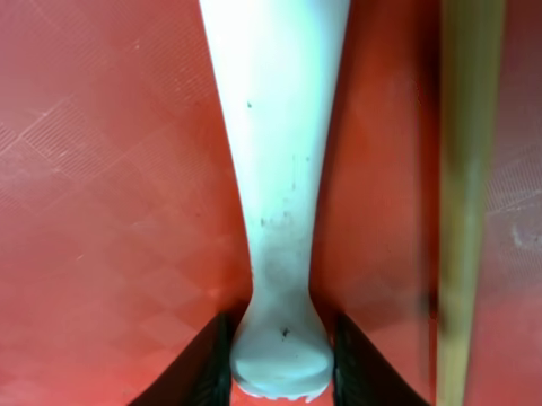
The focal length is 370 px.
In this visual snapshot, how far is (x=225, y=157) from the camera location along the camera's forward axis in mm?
65

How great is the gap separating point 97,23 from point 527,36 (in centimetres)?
6.3

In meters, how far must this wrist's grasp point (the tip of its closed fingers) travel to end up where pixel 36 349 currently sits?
0.070

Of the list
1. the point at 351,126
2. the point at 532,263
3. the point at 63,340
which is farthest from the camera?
the point at 63,340

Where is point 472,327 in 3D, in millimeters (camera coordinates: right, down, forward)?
(54, 33, 95)

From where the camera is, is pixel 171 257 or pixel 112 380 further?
pixel 112 380

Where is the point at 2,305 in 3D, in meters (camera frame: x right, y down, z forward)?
(-0.067, 0.026, 0.093)

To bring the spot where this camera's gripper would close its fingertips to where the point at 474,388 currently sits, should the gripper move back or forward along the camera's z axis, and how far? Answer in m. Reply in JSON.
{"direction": "forward", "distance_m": 0.021}

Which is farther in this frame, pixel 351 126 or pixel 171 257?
pixel 171 257

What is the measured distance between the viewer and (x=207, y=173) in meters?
0.067

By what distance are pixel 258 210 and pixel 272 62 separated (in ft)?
0.087

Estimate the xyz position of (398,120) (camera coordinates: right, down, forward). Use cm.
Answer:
(2.1, -1.4, 6.0)

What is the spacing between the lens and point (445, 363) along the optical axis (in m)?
0.101

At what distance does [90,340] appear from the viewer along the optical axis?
10.2 cm

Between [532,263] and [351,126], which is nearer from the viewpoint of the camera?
[351,126]

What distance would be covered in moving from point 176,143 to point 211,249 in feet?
0.085

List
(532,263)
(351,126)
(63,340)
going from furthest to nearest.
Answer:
(63,340)
(532,263)
(351,126)

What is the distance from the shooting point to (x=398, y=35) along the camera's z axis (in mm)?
52

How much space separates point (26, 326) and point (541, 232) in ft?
0.419

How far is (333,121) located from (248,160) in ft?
0.051

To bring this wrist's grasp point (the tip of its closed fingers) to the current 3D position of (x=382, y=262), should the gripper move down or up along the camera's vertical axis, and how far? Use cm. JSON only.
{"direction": "up", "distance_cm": 2.1}

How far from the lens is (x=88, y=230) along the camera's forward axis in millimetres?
78

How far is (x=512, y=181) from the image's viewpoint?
0.224ft

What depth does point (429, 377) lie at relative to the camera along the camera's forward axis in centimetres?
11.0

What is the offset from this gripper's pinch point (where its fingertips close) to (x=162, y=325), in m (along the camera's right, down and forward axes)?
(-0.031, -0.002, 0.002)

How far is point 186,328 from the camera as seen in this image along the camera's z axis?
0.098 metres

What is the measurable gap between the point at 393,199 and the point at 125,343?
8.2 centimetres
